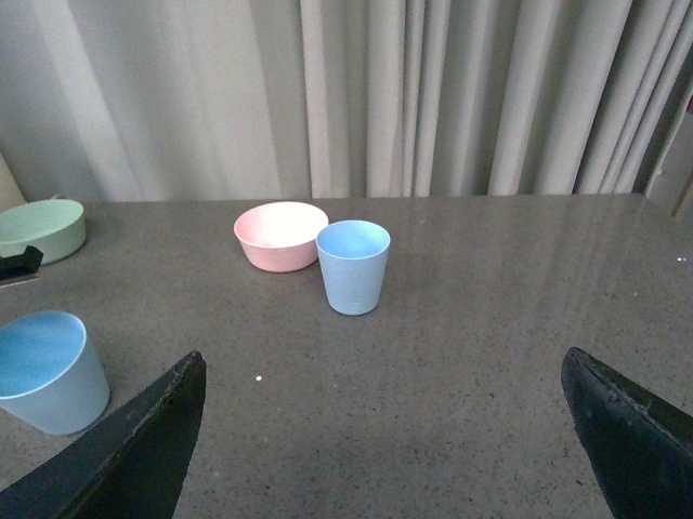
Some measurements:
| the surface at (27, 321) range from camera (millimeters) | 350 |
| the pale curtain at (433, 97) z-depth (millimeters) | 612 |
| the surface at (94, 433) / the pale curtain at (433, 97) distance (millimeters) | 625 |
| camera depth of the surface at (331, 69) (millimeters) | 596 |
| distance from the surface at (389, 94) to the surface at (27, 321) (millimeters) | 503 |
